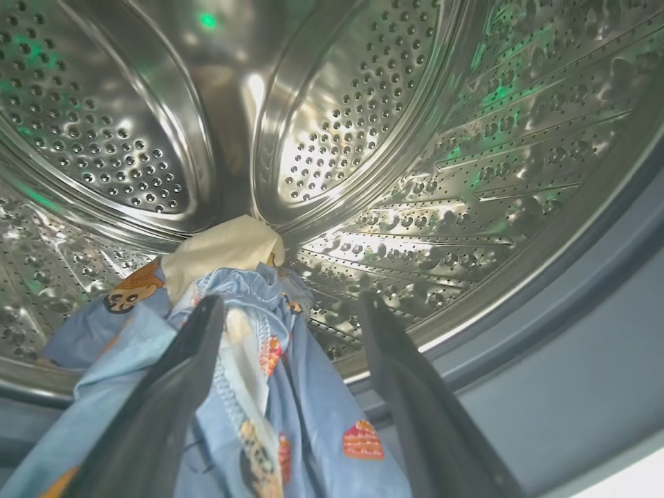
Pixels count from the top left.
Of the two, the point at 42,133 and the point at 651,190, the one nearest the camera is the point at 651,190.
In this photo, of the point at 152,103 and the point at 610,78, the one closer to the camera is the point at 610,78.
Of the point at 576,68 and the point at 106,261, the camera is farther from the point at 106,261.
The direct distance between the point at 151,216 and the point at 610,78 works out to forty-six centimetres.
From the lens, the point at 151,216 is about forty centimetres away.
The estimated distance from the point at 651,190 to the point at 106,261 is forty-two centimetres.
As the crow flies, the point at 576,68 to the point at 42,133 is forty-nine centimetres.
